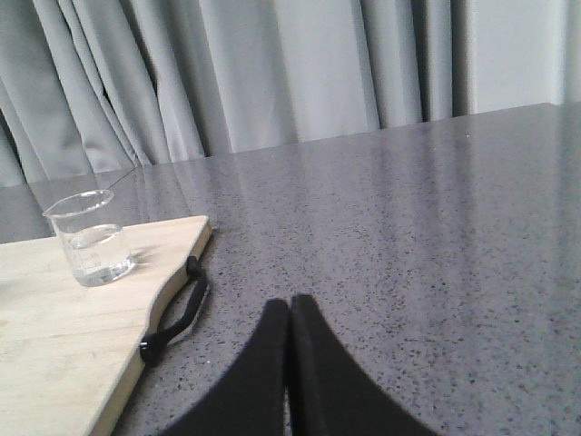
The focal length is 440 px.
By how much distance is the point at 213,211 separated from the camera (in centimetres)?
49.1

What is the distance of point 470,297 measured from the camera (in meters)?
0.269

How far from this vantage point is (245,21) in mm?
670

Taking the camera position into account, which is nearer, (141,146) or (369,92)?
(369,92)

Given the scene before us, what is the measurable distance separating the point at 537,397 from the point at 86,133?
73.7cm

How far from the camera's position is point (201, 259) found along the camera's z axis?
380 mm

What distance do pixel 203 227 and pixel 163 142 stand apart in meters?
0.394

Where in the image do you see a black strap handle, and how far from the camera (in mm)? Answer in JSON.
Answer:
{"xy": [194, 302], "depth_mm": 296}

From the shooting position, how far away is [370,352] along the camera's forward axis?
23.9 cm

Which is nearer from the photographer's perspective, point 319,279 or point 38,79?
point 319,279

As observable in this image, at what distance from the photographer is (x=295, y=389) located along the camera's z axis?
3.77 inches

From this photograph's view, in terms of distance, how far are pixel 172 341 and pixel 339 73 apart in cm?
52.3

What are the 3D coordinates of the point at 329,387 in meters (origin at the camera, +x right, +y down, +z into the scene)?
(0.006, 0.030, 0.074)

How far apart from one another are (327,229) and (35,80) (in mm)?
593

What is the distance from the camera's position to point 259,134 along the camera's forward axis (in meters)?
0.733

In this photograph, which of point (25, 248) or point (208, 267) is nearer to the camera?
point (208, 267)

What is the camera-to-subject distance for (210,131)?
2.442 ft

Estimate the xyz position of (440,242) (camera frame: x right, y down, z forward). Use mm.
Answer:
(111, 26, 337)
